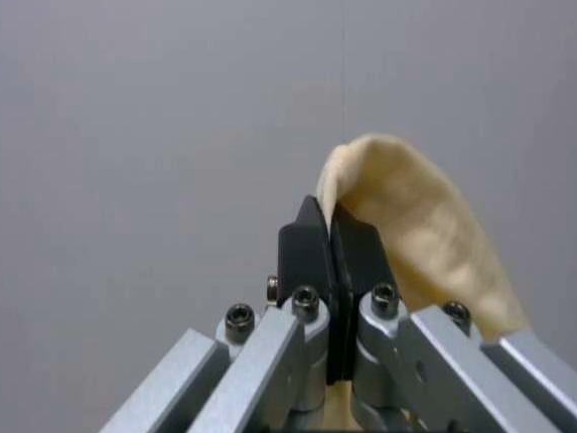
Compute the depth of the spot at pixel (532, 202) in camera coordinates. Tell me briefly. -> It's 62 centimeters away.
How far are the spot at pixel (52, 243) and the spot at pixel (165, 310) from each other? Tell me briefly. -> Straight line: 21 centimeters.
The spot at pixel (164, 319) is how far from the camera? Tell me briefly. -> About 57 centimeters.
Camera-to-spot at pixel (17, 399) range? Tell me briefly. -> The spot at pixel (17, 399) sits about 55 centimeters away.
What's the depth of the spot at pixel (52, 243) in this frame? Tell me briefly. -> It's 56 centimeters away.
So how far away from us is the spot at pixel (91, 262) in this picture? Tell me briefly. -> Approximately 56 centimeters.
